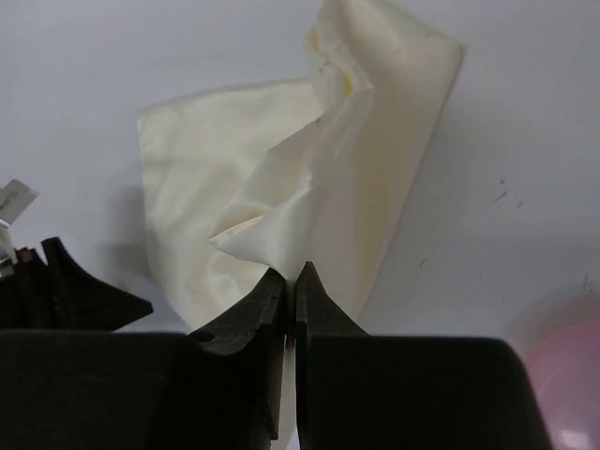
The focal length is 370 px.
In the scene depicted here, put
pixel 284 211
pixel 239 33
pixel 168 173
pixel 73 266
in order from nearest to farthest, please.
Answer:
pixel 284 211 < pixel 73 266 < pixel 239 33 < pixel 168 173

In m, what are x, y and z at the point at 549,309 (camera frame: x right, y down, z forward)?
(0.183, 0.066, 0.276)

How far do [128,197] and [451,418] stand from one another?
0.472 metres

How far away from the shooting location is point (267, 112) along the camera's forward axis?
364 mm

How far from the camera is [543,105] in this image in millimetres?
276

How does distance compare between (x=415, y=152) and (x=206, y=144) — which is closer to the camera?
(x=415, y=152)

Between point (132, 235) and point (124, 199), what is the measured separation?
46mm

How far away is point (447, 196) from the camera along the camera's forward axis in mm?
303

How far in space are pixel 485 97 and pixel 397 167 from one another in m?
0.086

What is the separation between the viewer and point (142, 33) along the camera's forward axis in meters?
0.431

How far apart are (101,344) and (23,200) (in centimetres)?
38.2

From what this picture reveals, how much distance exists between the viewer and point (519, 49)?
0.923ft

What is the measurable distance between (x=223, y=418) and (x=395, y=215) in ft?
0.933

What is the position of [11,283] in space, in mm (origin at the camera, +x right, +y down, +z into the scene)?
(-252, 52, 308)

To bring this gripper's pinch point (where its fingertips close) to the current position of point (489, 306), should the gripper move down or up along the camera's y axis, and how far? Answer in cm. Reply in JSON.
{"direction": "down", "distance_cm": 4.8}

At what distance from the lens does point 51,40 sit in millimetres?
496

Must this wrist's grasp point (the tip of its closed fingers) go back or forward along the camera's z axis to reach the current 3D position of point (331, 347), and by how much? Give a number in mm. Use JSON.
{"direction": "back", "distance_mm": 116}

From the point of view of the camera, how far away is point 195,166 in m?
0.400

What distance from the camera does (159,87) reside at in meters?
0.419

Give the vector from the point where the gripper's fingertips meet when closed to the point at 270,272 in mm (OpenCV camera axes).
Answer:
(-7, -2, -21)

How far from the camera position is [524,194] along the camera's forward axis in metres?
0.282

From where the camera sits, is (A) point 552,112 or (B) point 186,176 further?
(B) point 186,176

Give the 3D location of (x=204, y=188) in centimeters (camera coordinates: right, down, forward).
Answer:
(-11.1, -3.6, 39.5)

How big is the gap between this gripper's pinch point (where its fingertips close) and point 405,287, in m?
0.194

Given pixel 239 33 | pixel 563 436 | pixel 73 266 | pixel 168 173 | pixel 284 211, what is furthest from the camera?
pixel 168 173

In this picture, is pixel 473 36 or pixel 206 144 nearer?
pixel 473 36

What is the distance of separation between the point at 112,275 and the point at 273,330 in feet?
1.435
